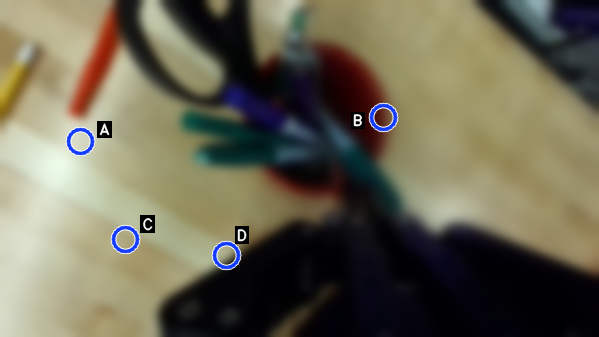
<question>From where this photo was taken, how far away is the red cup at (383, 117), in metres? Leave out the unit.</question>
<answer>0.212</answer>
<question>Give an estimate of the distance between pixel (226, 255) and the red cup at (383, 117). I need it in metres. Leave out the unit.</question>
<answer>0.158</answer>
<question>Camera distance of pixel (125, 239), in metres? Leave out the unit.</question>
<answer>0.251</answer>
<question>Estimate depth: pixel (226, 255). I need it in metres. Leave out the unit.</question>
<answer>0.269</answer>
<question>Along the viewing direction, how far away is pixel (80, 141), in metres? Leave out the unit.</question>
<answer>0.244</answer>
